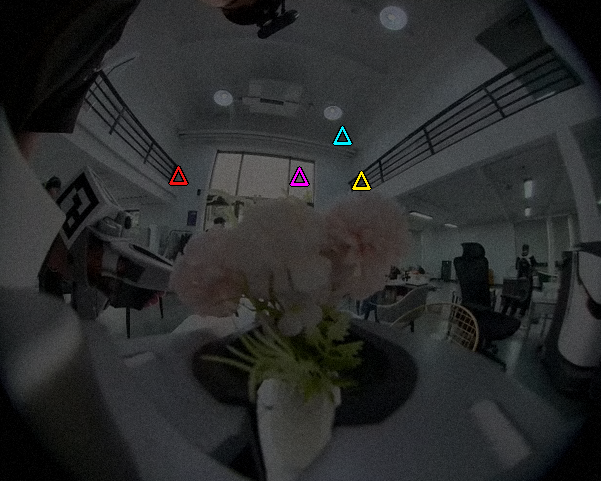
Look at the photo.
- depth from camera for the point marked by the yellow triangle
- 449 cm
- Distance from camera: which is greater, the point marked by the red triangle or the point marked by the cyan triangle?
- the point marked by the cyan triangle
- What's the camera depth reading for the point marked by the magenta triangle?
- 510 cm
